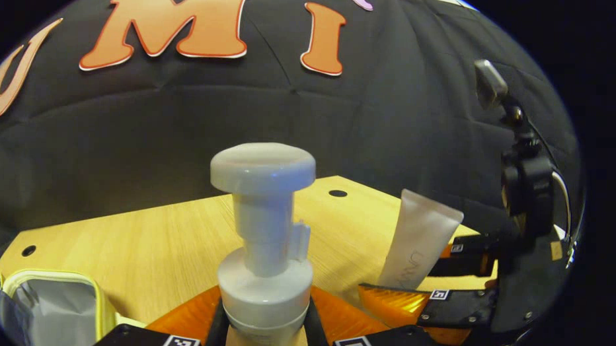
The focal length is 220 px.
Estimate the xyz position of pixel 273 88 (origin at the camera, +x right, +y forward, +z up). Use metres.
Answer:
(-0.082, 0.538, 0.266)

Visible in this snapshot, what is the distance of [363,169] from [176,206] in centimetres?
76.0

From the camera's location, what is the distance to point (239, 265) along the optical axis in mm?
92

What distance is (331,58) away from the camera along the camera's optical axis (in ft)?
1.990

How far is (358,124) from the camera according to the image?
0.809 m

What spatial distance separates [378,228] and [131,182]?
1.969 feet

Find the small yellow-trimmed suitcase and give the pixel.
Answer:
[43, 304]

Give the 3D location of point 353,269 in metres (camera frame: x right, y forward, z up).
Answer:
(0.078, 0.293, -0.165)

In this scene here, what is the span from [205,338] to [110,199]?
1.738ft

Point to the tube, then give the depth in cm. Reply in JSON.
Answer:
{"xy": [419, 238], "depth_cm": 17.0}

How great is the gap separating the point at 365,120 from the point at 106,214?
0.950 m

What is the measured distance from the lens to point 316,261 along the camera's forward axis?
0.303 metres

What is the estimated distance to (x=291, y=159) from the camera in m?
0.078

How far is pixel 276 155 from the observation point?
0.080m

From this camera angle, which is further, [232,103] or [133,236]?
[232,103]

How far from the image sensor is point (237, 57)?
436 mm

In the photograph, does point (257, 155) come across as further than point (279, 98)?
No

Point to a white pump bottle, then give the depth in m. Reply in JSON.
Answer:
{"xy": [264, 275], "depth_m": 0.086}

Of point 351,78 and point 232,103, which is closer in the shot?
point 232,103

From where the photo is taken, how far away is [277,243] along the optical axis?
0.271 feet
